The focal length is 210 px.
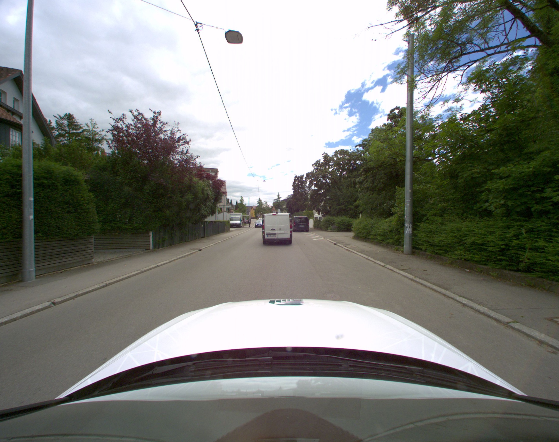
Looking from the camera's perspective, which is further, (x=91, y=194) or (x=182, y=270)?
(x=91, y=194)

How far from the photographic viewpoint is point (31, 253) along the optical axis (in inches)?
207

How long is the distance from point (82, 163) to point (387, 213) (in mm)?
17718

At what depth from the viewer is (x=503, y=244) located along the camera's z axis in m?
5.28

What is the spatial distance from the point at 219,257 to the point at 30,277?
5.04 meters

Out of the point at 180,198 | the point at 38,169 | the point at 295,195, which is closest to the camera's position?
the point at 38,169

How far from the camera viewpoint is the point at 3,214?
4.83 m

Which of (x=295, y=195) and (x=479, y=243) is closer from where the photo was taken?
(x=479, y=243)

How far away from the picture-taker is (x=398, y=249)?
9.99m

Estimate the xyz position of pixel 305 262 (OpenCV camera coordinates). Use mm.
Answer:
(786, 1479, 7409)

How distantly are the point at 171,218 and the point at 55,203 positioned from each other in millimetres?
5976

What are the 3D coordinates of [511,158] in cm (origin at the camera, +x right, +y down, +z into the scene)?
(637, -168, 585)

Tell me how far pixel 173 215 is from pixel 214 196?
6.00 m

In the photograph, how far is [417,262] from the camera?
7.05 metres

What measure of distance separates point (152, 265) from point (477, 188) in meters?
10.4

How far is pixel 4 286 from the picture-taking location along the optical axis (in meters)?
4.73

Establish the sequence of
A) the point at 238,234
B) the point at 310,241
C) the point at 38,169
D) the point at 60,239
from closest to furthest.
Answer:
the point at 38,169 < the point at 60,239 < the point at 310,241 < the point at 238,234

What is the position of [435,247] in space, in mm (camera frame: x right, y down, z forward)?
(5631, 993, 7720)

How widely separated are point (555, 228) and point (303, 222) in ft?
66.5

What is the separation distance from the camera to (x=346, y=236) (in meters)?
17.4

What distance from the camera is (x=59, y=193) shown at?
605 cm

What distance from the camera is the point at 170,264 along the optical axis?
7.77m

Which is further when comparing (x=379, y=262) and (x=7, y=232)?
(x=379, y=262)
